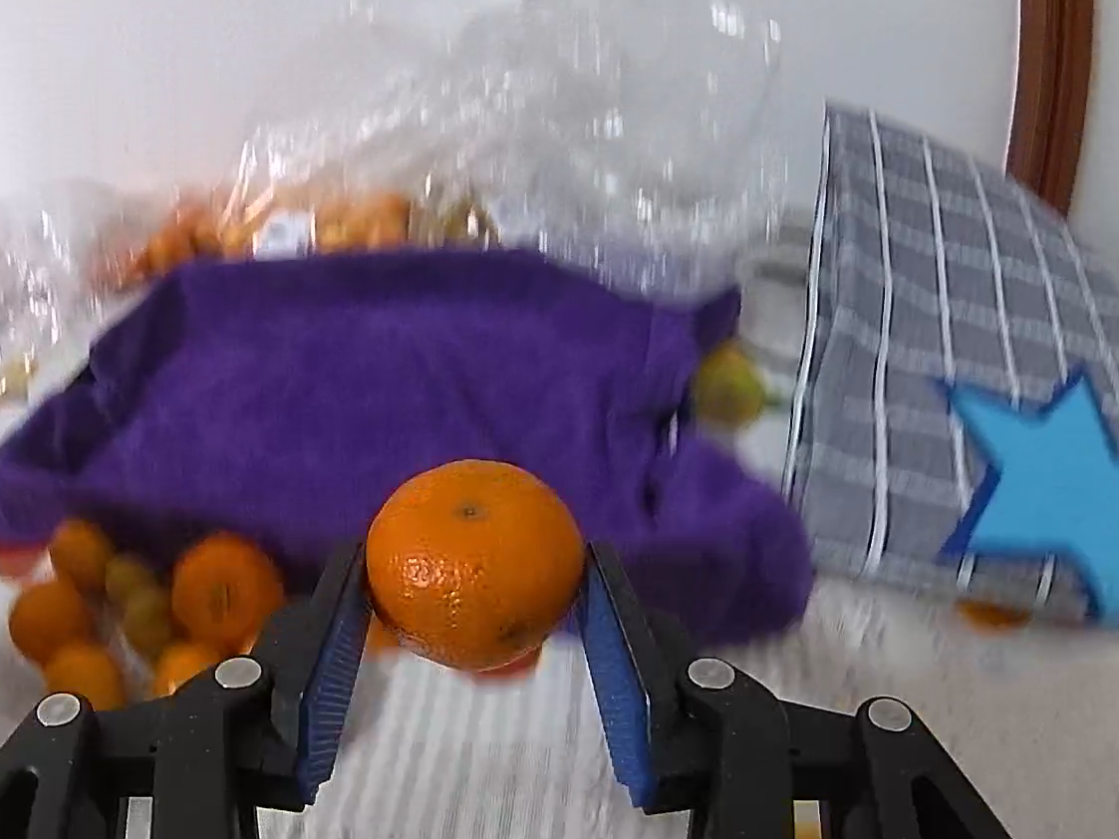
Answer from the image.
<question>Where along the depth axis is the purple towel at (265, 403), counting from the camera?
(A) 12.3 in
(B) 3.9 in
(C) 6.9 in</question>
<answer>A</answer>
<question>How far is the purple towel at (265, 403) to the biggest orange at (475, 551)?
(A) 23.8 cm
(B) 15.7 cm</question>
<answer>A</answer>
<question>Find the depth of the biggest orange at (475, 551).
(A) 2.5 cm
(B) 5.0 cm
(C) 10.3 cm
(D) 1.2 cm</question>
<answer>C</answer>
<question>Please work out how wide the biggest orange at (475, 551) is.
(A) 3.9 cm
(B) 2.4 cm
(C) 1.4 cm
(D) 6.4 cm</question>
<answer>A</answer>
